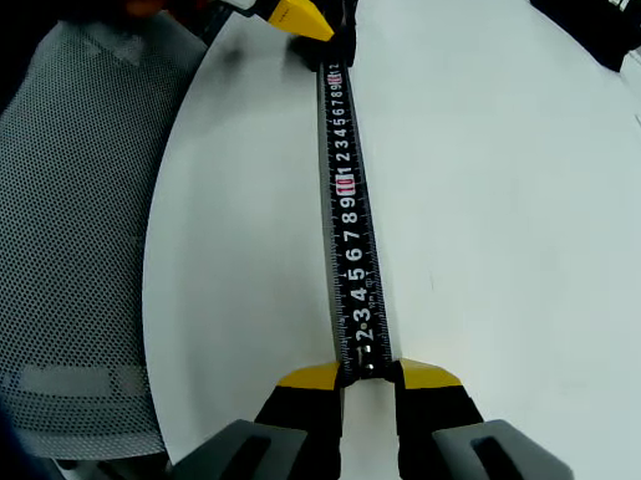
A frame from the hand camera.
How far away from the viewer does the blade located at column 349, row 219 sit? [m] 0.137
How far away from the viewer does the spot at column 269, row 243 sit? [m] 0.153
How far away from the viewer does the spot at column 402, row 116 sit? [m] 0.165
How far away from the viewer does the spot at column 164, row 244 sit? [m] 0.169
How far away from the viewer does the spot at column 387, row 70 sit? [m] 0.184
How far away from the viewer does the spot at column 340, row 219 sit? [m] 0.138
